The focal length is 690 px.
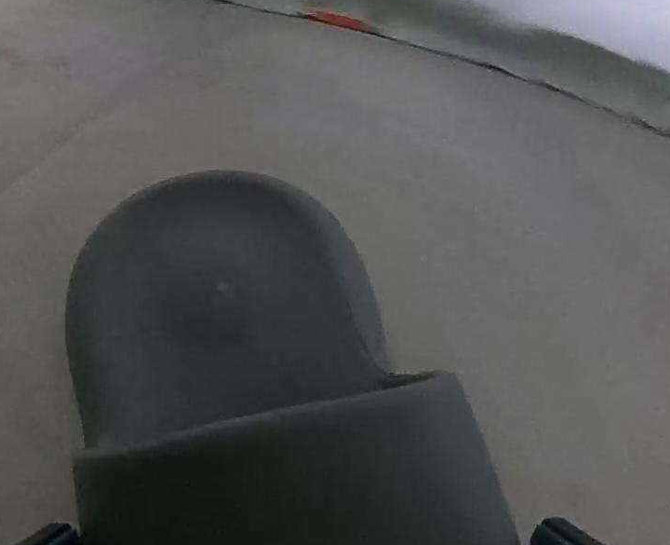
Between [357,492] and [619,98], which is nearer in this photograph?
[357,492]

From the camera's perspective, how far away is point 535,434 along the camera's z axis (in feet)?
0.706

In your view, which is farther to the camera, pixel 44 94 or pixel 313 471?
pixel 44 94

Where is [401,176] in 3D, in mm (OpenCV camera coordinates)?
(30, -43, 307)

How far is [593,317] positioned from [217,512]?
0.186 m

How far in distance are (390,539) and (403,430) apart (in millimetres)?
21

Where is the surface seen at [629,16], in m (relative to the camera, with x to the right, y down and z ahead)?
(0.169, -0.152, 0.356)

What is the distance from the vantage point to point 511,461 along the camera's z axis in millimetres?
208

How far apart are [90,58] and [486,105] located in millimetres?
230

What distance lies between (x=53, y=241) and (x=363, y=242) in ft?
0.418

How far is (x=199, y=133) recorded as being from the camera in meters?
0.326

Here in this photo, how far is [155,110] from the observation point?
0.341m

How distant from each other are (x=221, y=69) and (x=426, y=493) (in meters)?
0.307

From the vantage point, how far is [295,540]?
0.360ft

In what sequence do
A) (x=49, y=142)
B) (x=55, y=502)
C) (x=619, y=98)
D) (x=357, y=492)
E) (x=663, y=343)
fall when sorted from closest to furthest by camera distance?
(x=357, y=492)
(x=55, y=502)
(x=663, y=343)
(x=49, y=142)
(x=619, y=98)

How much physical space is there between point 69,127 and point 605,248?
0.264 meters

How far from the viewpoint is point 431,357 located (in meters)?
0.236

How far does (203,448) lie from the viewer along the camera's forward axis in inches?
4.74

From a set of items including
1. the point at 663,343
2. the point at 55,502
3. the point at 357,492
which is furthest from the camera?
the point at 663,343

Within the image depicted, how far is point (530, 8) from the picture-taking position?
15.44 inches

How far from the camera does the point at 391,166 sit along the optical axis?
0.313 metres

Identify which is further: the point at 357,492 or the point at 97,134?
the point at 97,134

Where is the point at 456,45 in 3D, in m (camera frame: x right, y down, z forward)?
(0.074, -0.139, 0.402)
